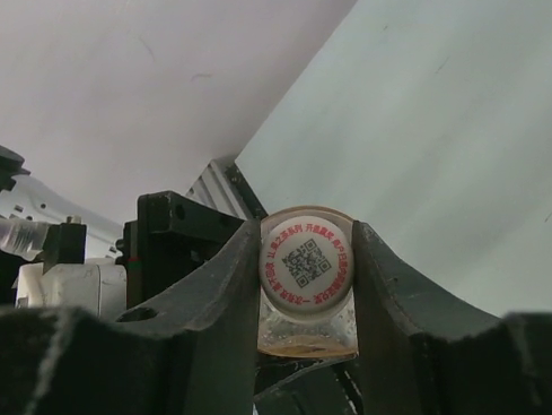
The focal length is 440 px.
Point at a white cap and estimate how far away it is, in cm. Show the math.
Pixel: (305, 259)
Edge pixels: (307, 216), (307, 319)
Apparent span = 319 - 216 = 103 px
True span: about 2.9 cm
Depth = focal length * true span / apparent span = 440 * 2.9 / 103 = 12.4 cm
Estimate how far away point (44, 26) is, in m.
0.602
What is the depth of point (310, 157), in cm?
65.8
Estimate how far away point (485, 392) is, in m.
0.044
